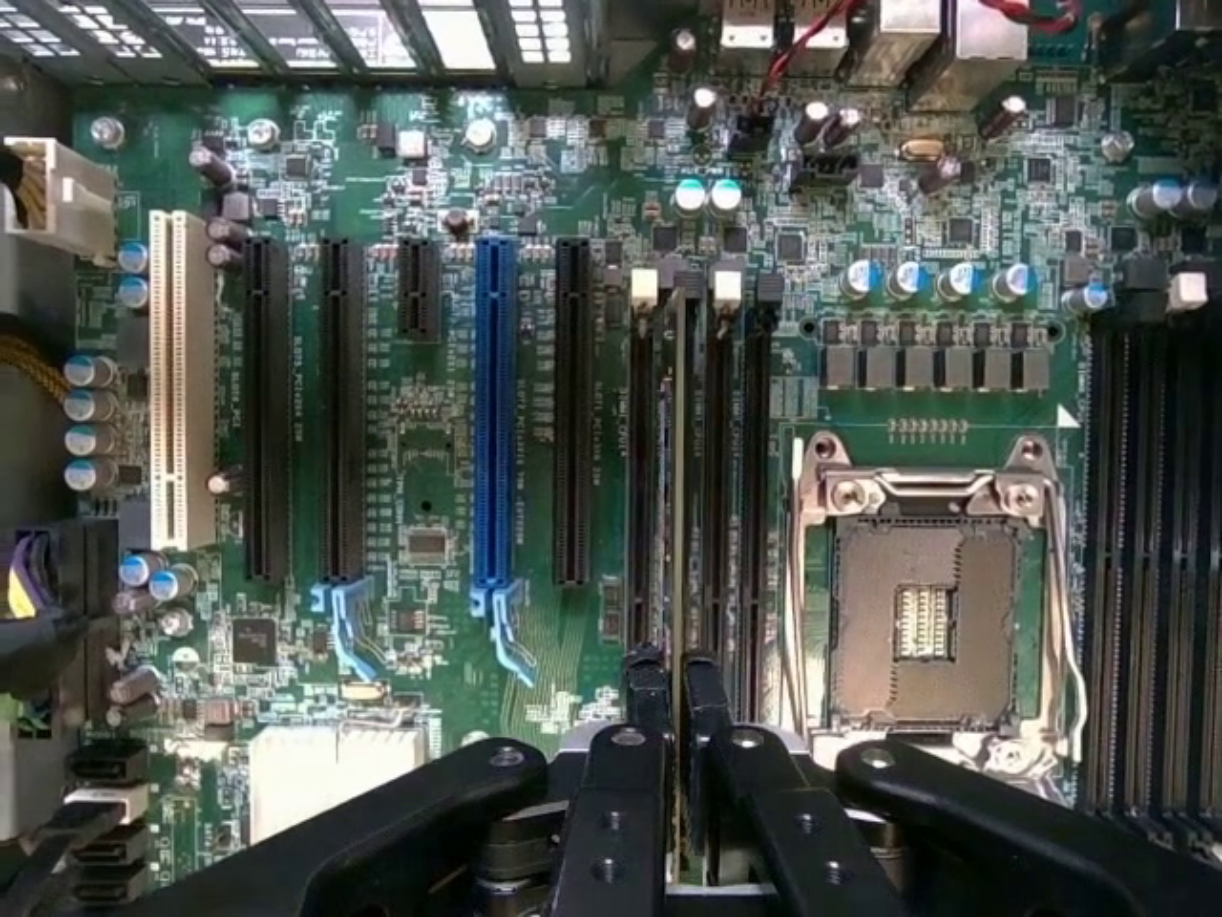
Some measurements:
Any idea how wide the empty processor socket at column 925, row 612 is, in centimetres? 4.8 centimetres.
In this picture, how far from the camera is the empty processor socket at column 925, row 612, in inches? 8.0 inches.
